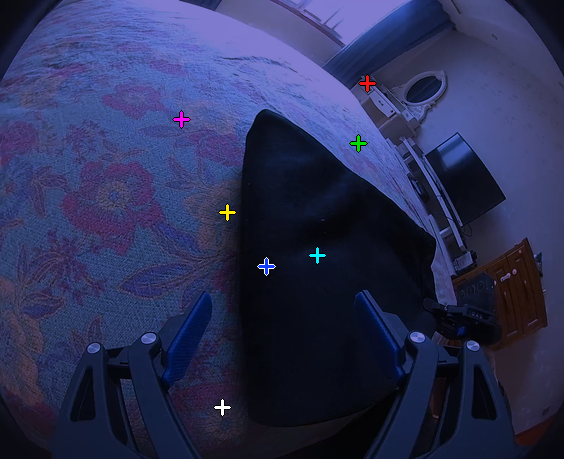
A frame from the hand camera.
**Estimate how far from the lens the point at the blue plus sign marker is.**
14.2 centimeters

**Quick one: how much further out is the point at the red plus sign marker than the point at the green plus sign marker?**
161.3 centimeters

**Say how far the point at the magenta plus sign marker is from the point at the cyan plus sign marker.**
18.6 centimeters

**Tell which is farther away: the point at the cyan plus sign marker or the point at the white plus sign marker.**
the point at the cyan plus sign marker

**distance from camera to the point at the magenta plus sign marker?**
17.8 centimeters

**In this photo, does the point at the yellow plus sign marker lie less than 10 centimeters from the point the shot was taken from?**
no

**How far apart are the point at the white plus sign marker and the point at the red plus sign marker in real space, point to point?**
321.5 centimeters

